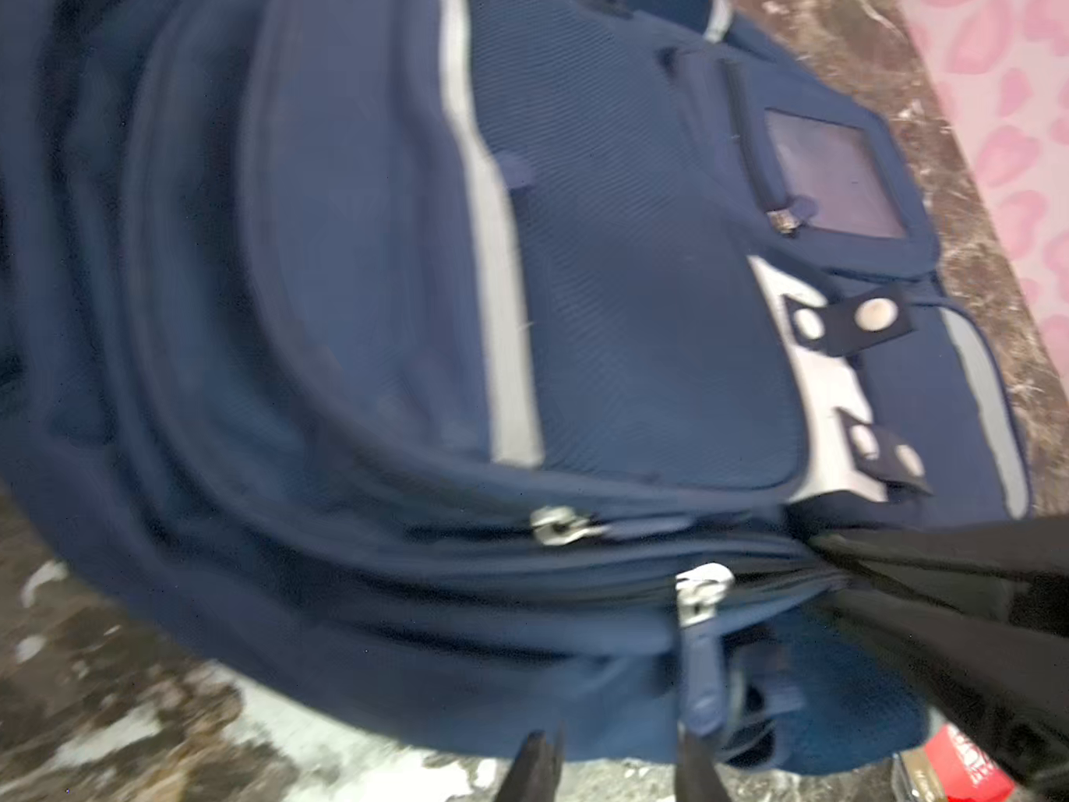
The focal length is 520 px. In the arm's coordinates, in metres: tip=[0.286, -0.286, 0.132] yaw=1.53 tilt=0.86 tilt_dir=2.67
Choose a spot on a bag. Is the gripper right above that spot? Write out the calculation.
Bag: at (608, 361)
Where the gripper would land: (531, 728)
Offset right in the picture ≈ 0.011 m
Offset up in the picture ≈ 0.087 m
Picture right, in the arm's axes = (cos(yaw), sin(yaw)) = (cos(1.53), sin(1.53)) = (0.041, 0.999)
Picture up, in the arm's axes = (-sin(yaw), cos(yaw)) = (-0.999, 0.041)
Move = offset right * picture right + offset up * picture up = 0.011 * (0.041, 0.999) + 0.087 * (-0.999, 0.041) = (-0.086, 0.015) m
Target = tip + move = (0.286, -0.286) + (-0.086, 0.015) = (0.200, -0.271) m
Distance to move = sqrt((-0.086)^2 + 0.015^2) = 0.087 m
Lined up (within 0.02 m)? 0.087 >= 0.02, so no
